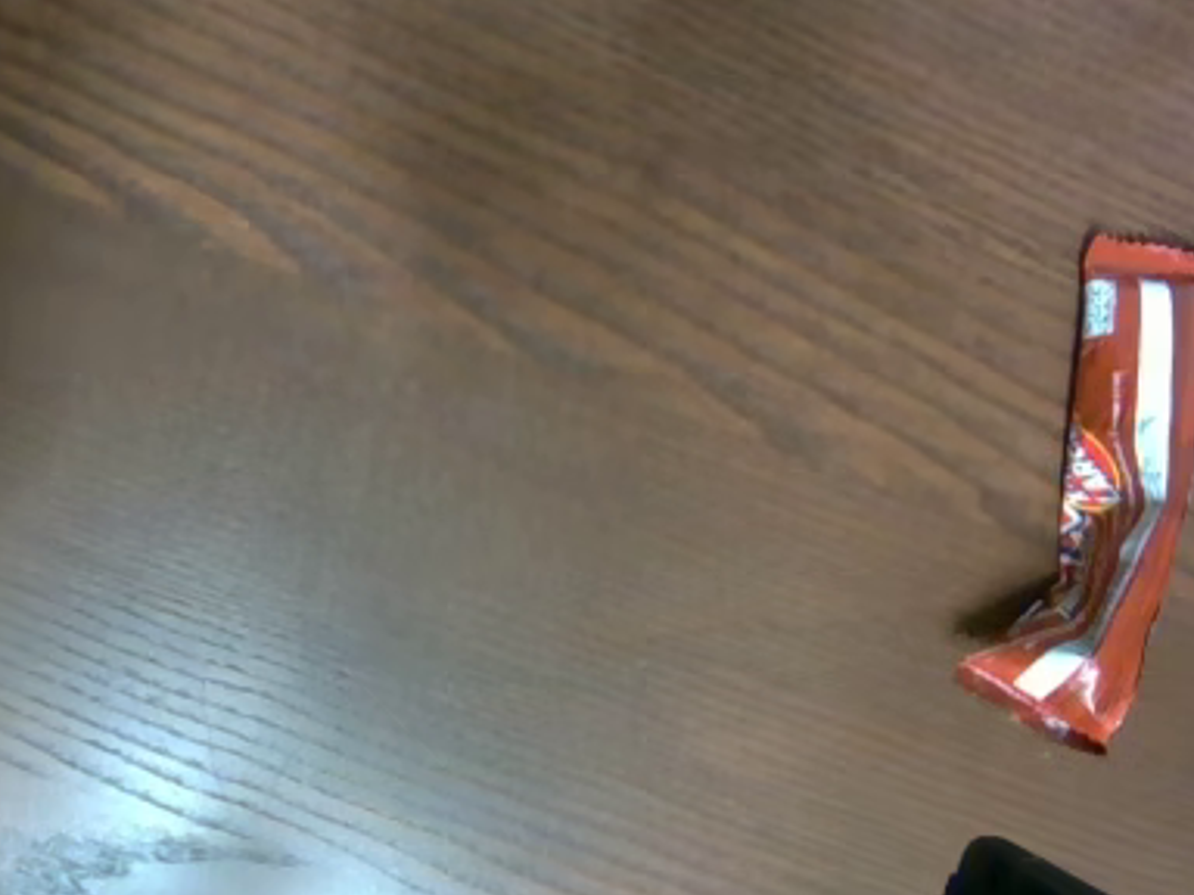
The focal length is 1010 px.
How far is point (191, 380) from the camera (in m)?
0.32
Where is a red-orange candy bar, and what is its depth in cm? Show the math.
Location: (1058, 672)
Endpoints: (1032, 726), (1180, 248)
Size in pixels = sqrt((1180 - 1032)**2 + (726 - 248)**2) = 500 px
Physical size ~ 17.2 cm
Distance = focal length * physical size / size in pixels = 1010 * 17.2 / 500 = 34.7 cm
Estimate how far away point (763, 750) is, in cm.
34.9
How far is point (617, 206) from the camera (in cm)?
33.0
